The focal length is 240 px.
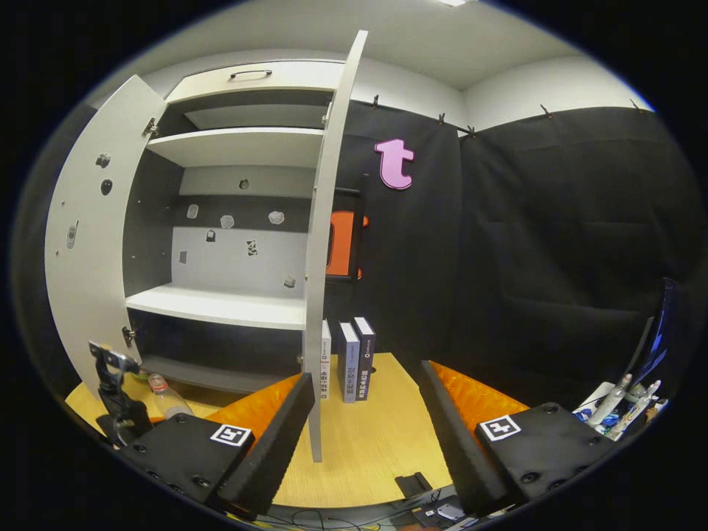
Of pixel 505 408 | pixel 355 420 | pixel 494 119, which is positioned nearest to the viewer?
pixel 505 408

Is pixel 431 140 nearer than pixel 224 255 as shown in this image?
No

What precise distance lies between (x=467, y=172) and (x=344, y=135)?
2.084 ft

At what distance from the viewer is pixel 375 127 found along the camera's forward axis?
2.990 ft

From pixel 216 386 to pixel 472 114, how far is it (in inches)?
73.42

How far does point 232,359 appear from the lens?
0.57 m

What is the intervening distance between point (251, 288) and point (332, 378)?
460mm

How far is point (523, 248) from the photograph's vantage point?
763 millimetres

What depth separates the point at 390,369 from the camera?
0.87 meters

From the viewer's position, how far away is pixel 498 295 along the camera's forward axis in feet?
2.77

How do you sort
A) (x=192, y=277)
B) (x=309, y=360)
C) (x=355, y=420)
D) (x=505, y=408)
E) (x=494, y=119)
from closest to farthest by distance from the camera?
(x=505, y=408), (x=309, y=360), (x=355, y=420), (x=192, y=277), (x=494, y=119)

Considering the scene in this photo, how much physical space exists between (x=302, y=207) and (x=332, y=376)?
67.3 centimetres

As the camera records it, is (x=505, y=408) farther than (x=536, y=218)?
No

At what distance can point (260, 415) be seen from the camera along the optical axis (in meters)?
0.08

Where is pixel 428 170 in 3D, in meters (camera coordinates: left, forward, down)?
(-0.346, 0.983, -0.505)

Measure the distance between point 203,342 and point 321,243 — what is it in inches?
27.00

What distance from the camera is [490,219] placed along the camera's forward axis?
903 millimetres

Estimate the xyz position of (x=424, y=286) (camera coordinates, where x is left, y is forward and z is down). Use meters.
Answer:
(-0.317, 1.024, 0.107)

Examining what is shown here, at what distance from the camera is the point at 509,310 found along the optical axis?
2.587 feet

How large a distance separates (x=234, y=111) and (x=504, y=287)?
1.19 m

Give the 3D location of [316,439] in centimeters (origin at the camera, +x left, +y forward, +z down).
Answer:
(5.4, 23.9, 27.3)

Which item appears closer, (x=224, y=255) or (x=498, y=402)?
(x=498, y=402)

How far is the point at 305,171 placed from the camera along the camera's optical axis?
689 millimetres
